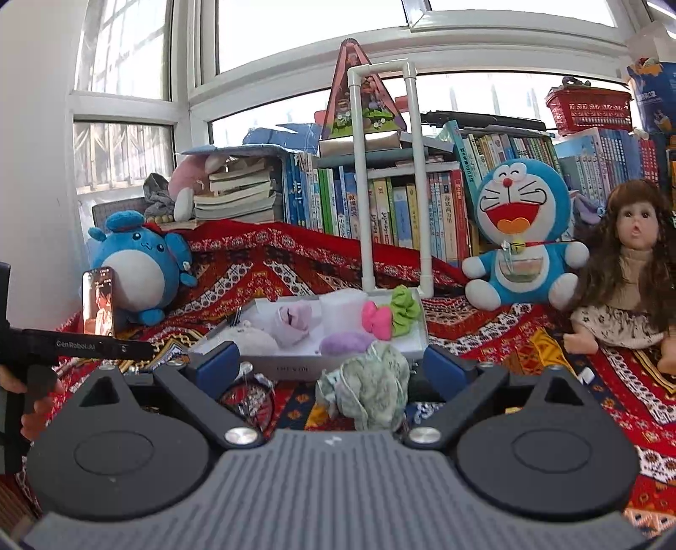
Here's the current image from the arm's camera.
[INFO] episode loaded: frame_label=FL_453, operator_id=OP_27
### How far is the blue cat plush @ (524, 237) from me, looking through this camera? (Unit: m) Answer in JSON.
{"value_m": 0.412}

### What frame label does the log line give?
FL_453

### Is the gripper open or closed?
The gripper is open, with a wide gap between its two jaws.

### The tray @ (296, 368) and the spot at (300, 215): which of them is farther from the lens? Answer in JSON.
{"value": "spot at (300, 215)"}

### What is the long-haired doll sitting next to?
It is sitting next to a blue and white Doraemon plush.

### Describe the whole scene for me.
A dark two-jawed gripper reaches over a red patterned rug or cloth, where a shallow tray holds several soft, colourful items. Plush toys and a doll sit around it, with rows of books and large windows behind. At the left, a hand holds a black device near a phone with a lit screen.

### Estimate depth: the crumpled pale green cloth @ (372, 389). (Unit: m) Answer in JSON.
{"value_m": 0.252}

